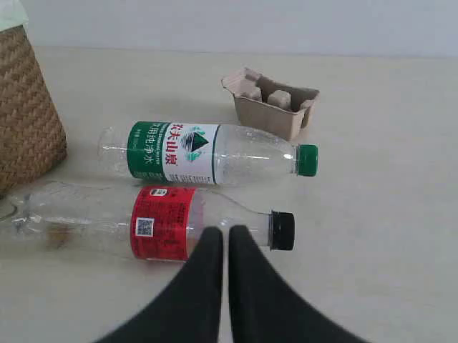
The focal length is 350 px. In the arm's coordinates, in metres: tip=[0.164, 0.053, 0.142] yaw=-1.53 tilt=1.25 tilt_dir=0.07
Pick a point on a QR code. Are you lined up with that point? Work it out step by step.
QR code: pixel (144, 227)
Going straight down, the gripper lands: below the picture
Error right in the picture ≈ -0.072 m
Error up in the picture ≈ 0.109 m
Picture right, in the arm's axes = (cos(yaw), sin(yaw)) = (cos(-1.53), sin(-1.53)) = (0.041, -0.999)
Picture up, in the arm's axes = (-sin(yaw), cos(yaw)) = (0.999, 0.041)
Move = error right × picture right + error up × picture up = -0.072 × (0.041, -0.999) + 0.109 × (0.999, 0.041) = (0.106, 0.076) m
Target = tip + move = (0.164, 0.053) + (0.106, 0.076) = (0.270, 0.129) m
Length of the move = √(0.106² + 0.076²) = 0.130 m
Lined up (within 0.02 m)? 0.130 ≥ 0.02, so no
